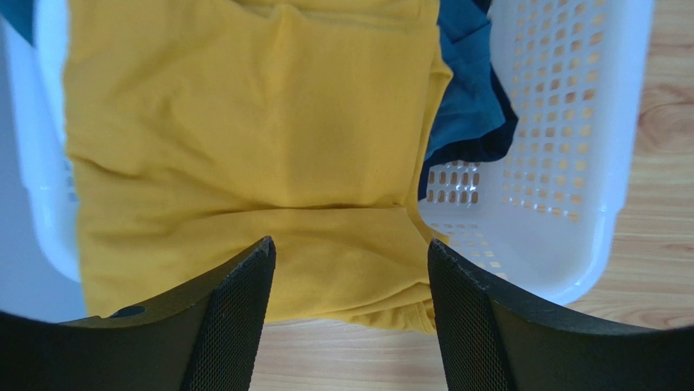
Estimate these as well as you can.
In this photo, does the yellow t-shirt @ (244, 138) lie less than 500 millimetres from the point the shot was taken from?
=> yes
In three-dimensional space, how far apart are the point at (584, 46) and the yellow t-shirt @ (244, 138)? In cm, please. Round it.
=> 21 centimetres
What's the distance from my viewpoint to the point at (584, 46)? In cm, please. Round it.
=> 21 centimetres
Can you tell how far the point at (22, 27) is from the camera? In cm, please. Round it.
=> 20 centimetres
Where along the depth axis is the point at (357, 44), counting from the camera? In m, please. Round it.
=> 0.18 metres
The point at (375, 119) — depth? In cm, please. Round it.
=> 19 centimetres
